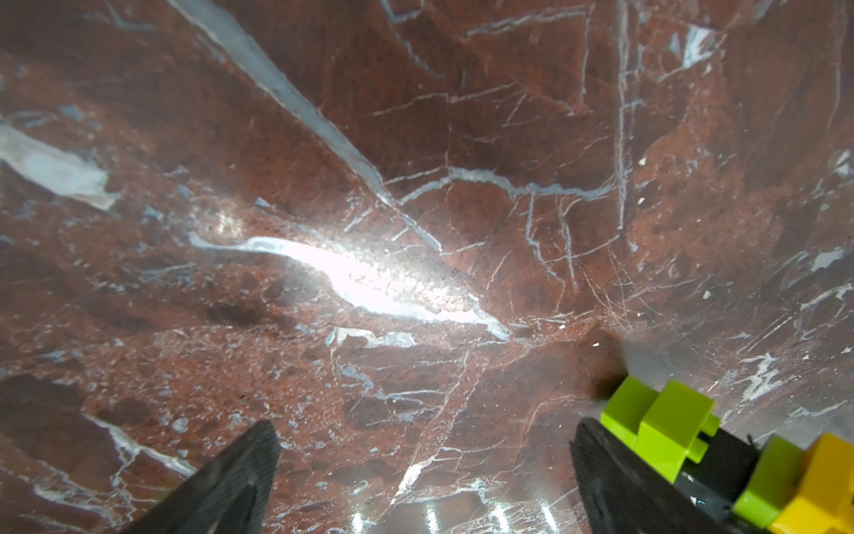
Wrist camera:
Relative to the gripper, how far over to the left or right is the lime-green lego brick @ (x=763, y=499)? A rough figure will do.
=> 14 centimetres right or so.
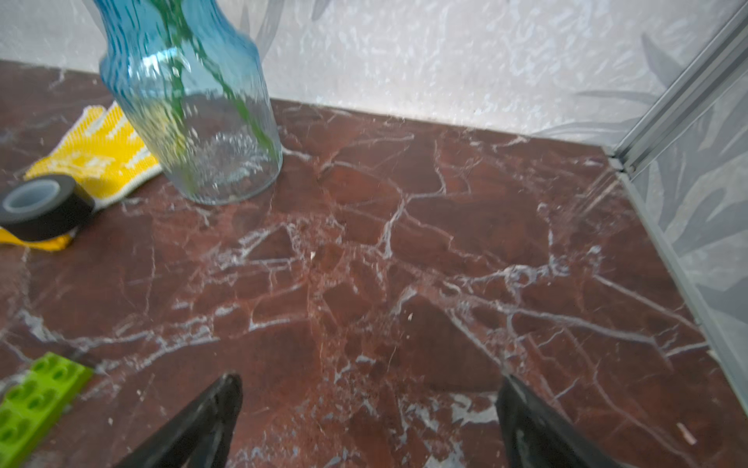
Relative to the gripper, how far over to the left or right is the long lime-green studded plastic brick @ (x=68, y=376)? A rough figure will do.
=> 20 centimetres left or so.
